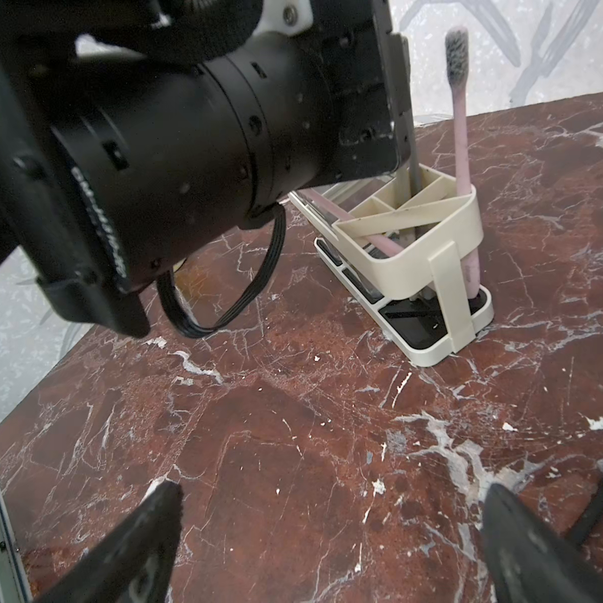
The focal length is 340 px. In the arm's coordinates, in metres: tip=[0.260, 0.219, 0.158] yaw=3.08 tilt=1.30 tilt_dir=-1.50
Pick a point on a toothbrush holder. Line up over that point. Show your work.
Toothbrush holder: pixel (421, 245)
Where the gripper would land: (442, 590)
Error right in the image: about 0.043 m (as if seen from straight overhead; perspective puts the point's pixel left of the landing spot)
Error up in the image: about 0.138 m
Image right, in the arm's axes = (cos(yaw), sin(yaw)) = (cos(3.08), sin(3.08)) = (-0.998, 0.062)
Image up, in the arm's axes = (-sin(yaw), cos(yaw)) = (-0.062, -0.998)
Move = error right * image right + error up * image up = 0.043 * (-0.998, 0.062) + 0.138 * (-0.062, -0.998) = (-0.051, -0.135) m
Target = tip + move = (0.260, 0.219) + (-0.051, -0.135) = (0.209, 0.084) m
Length of the move = sqrt((-0.051)^2 + (-0.135)^2) = 0.144 m
Lined up before moving (within 0.02 m)? 0.144 >= 0.02, so no
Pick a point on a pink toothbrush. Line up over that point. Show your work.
Pink toothbrush: pixel (461, 131)
Where the gripper would land: (442, 590)
Error right in the image: about 0.079 m
Error up in the image: about 0.162 m
Image right, in the arm's axes = (cos(yaw), sin(yaw)) = (cos(3.08), sin(3.08)) = (-0.998, 0.062)
Image up, in the arm's axes = (-sin(yaw), cos(yaw)) = (-0.062, -0.998)
Move = error right * image right + error up * image up = 0.079 * (-0.998, 0.062) + 0.162 * (-0.062, -0.998) = (-0.089, -0.157) m
Target = tip + move = (0.260, 0.219) + (-0.089, -0.157) = (0.171, 0.062) m
Length of the move = sqrt((-0.089)^2 + (-0.157)^2) = 0.180 m
Lined up before moving (within 0.02 m)? 0.180 >= 0.02, so no
